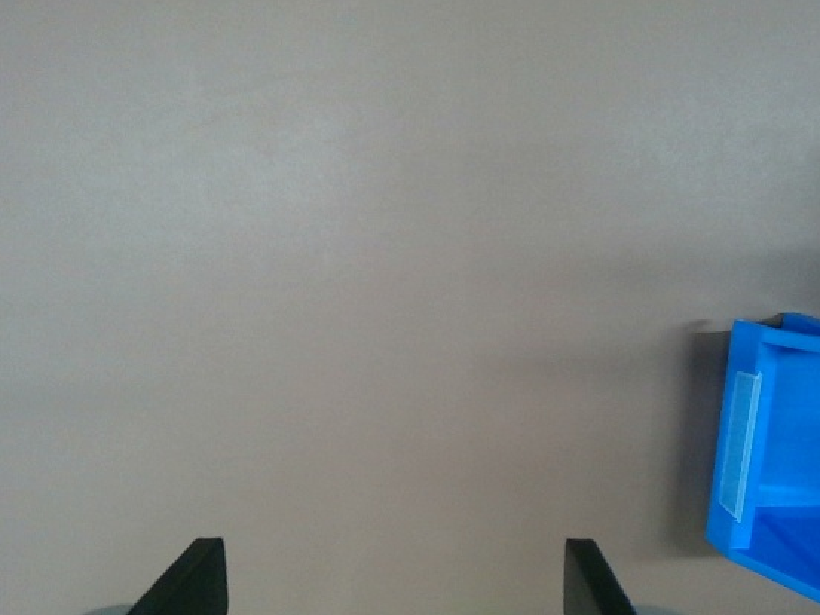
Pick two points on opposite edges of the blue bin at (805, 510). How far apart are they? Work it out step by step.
Physical size: about 26.5 cm
Opposite edges: (805, 317), (805, 594)
Apparent size = 594 - 317 = 277 px
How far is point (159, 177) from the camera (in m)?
0.564
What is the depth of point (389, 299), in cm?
59.0
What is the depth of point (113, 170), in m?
0.564
